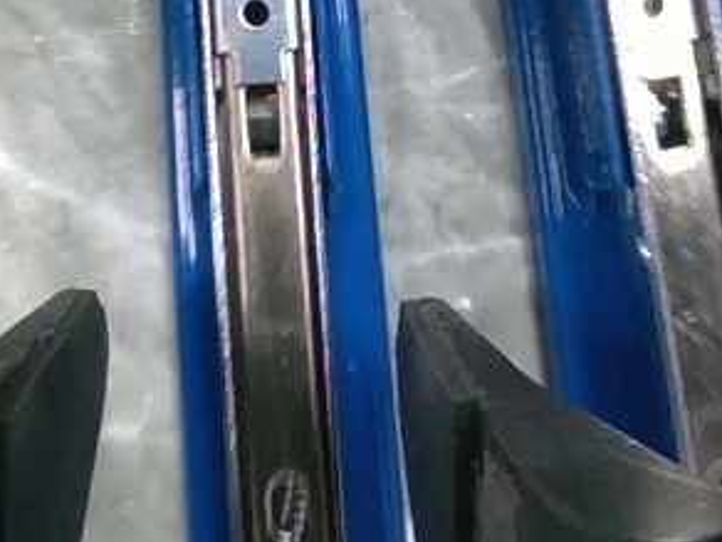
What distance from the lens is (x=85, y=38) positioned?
177 millimetres

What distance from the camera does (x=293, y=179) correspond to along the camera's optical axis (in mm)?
152

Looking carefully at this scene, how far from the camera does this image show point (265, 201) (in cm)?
15.2

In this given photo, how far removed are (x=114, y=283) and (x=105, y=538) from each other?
0.141 ft

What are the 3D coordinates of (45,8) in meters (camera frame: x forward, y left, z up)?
(0.176, 0.054, 0.044)

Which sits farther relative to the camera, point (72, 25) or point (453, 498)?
point (72, 25)

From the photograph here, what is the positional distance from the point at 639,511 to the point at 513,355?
109mm

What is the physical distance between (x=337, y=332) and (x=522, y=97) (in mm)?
50

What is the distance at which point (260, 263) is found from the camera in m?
0.153

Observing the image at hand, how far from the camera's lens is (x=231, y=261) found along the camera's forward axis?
6.04 inches

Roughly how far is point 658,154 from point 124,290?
88 mm

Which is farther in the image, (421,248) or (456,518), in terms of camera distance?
(421,248)

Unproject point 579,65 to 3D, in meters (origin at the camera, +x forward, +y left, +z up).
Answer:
(0.159, -0.032, 0.030)

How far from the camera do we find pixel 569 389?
0.580 ft

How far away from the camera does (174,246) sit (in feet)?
0.586

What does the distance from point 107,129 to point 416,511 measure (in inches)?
3.34

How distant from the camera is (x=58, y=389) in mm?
122

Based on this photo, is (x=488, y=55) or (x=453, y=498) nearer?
(x=453, y=498)

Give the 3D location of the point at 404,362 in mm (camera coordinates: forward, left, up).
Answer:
(141, -5, -12)

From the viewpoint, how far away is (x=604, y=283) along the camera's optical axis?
16.4 centimetres
